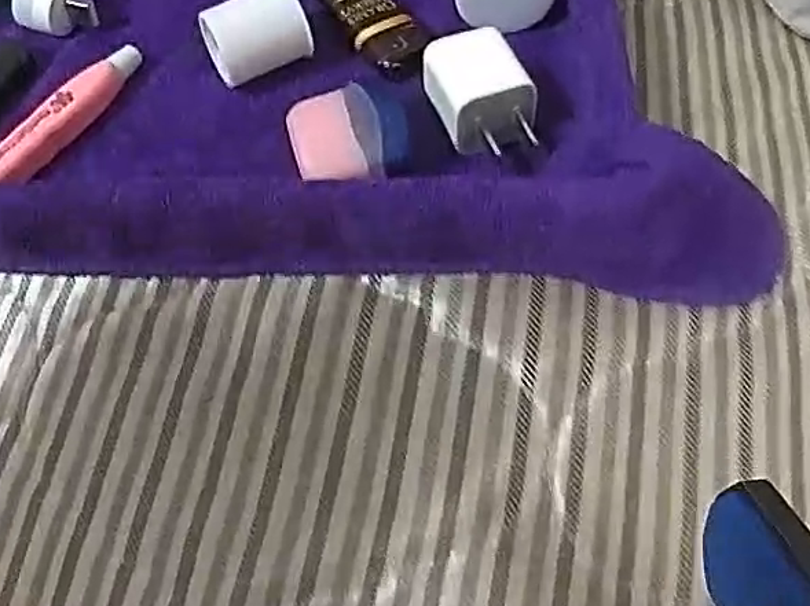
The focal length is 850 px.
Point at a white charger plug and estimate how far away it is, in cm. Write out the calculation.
Position in the image: (482, 92)
Edge pixels: (451, 36), (510, 144)
Apparent span = √((510 − 451)² + (144 − 36)²) = 123 px
Physical span ≈ 3.9 cm
Distance from the camera = focal length × physical span / apparent span = 850 × 3.9 / 123 = 27.0 cm
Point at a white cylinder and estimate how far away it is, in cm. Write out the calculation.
Position in the image: (252, 32)
Edge pixels: (209, 53), (305, 13)
Apparent span = √((305 − 209)² + (53 − 13)²) = 104 px
Physical span ≈ 3.5 cm
Distance from the camera = focal length × physical span / apparent span = 850 × 3.5 / 104 = 28.6 cm
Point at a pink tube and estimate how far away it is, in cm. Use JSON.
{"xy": [55, 121], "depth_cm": 27.5}
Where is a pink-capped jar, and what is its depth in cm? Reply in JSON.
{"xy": [341, 135], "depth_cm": 25.1}
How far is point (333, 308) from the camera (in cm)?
24.4
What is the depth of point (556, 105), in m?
0.272
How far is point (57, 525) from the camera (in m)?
0.212
